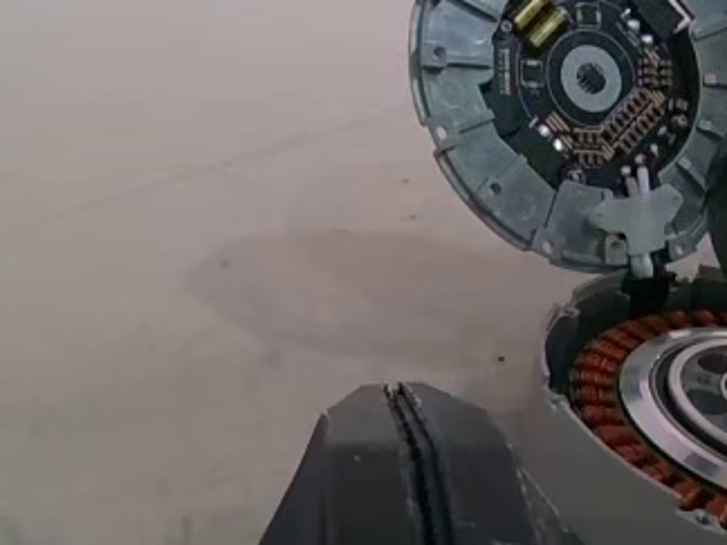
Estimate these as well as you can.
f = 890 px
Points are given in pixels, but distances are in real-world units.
What is the direct line distance between the spot at (x=369, y=200) and the spot at (x=326, y=290)?

6.0 cm.

Would you say the spot at (x=705, y=41) is behind the spot at (x=66, y=469), depth-wise, from the camera's view? Reply YES or NO.

YES.

The spot at (x=369, y=200) — depth?

29.6 cm.

How far into the scene is the spot at (x=663, y=337), counting from the camera?

18.6 cm.

Is the spot at (x=514, y=102) more remote from the camera than the spot at (x=326, y=290)? Reply YES or NO.

NO.

Depth estimate for the spot at (x=629, y=308), please.

19.7 cm.

Not the pixel distance, the real one: how far is the spot at (x=705, y=41) from the spot at (x=514, y=102)?

4.9 cm.

